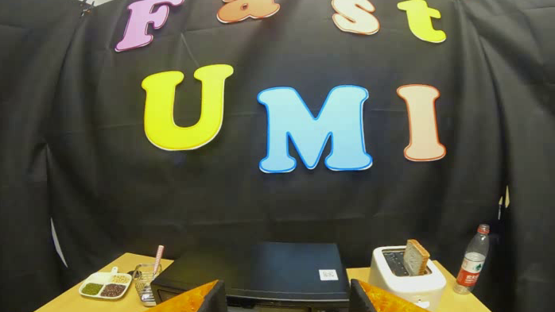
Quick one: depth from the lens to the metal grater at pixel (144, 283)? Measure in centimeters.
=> Roughly 48.6 cm.
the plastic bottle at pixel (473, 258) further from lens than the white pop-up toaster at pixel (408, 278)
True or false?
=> true
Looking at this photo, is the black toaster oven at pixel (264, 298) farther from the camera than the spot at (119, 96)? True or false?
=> false
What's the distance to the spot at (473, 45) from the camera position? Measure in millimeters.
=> 677 mm or so.
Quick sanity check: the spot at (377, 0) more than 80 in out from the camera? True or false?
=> false
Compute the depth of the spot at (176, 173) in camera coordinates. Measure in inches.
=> 28.9 in, roughly.
